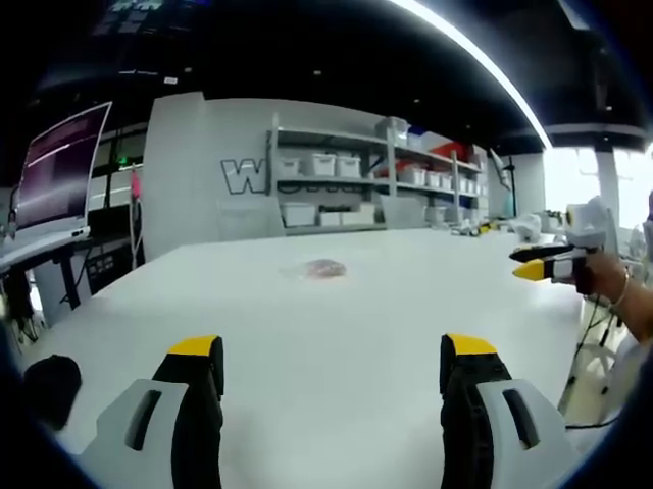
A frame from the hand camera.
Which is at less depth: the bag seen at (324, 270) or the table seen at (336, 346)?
The table.

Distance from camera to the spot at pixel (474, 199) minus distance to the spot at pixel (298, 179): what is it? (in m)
~1.47 metres.

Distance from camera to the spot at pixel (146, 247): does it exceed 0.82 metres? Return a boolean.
True

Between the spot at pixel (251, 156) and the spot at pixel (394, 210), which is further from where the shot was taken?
The spot at pixel (251, 156).

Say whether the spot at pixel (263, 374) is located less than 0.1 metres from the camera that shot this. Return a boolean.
False

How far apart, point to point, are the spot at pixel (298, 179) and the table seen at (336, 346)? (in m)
~2.31 metres.

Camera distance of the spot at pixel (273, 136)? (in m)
~2.03 metres.

